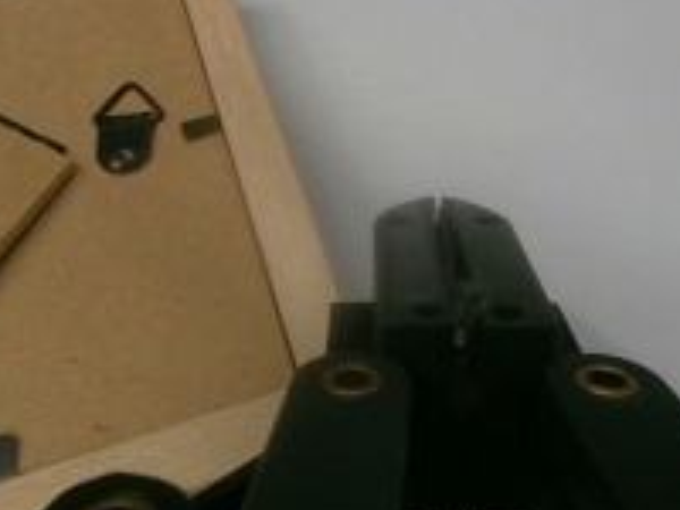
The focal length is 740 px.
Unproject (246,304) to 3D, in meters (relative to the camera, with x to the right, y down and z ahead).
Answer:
(-0.014, 0.007, 0.111)

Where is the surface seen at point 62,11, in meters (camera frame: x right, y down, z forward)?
(-0.054, -0.048, 0.145)

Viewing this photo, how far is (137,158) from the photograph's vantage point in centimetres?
12.5

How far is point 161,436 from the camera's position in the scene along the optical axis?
10.0cm

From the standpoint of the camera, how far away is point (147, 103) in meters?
0.132

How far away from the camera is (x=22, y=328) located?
0.111m

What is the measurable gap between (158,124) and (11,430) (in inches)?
2.17

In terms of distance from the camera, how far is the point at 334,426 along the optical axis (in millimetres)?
62

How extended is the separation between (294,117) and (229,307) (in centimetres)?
6.6

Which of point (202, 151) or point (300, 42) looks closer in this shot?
point (202, 151)

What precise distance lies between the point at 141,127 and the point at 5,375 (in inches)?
1.84

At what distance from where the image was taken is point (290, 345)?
105 mm

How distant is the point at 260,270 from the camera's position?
0.113 m

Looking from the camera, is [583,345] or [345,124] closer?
[583,345]

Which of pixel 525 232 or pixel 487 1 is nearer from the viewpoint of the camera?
pixel 525 232

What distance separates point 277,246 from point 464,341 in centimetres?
4.6

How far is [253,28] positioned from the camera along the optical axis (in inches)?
7.02

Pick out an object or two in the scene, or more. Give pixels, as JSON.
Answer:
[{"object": "hanger ring", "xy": [127, 130]}]
